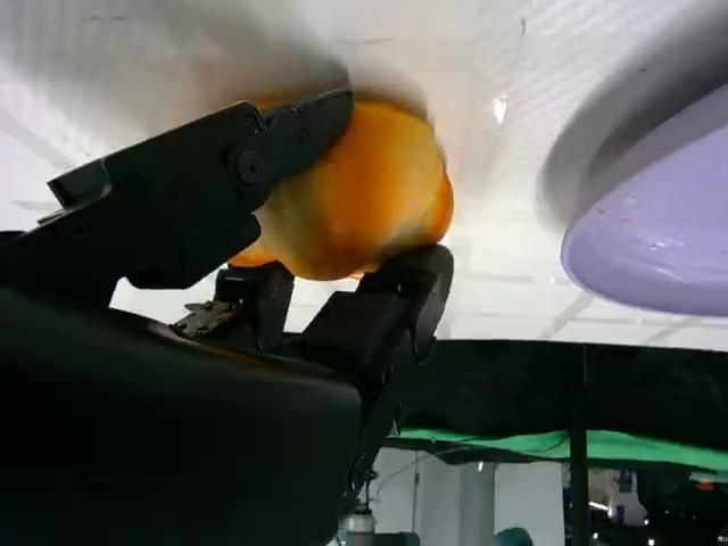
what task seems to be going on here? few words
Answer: Picking up or placing an item
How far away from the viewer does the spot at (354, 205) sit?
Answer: 0.115 m.
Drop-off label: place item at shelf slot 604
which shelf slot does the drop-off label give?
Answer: The label gives shelf slot 604.
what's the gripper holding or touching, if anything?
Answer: It has its fingers around a blurry, rounded orange-brown object.
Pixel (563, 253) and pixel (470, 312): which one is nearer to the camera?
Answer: The nearer one is pixel (563, 253).
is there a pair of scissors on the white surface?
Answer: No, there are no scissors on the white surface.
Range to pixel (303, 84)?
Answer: Estimated at 0.130 m.
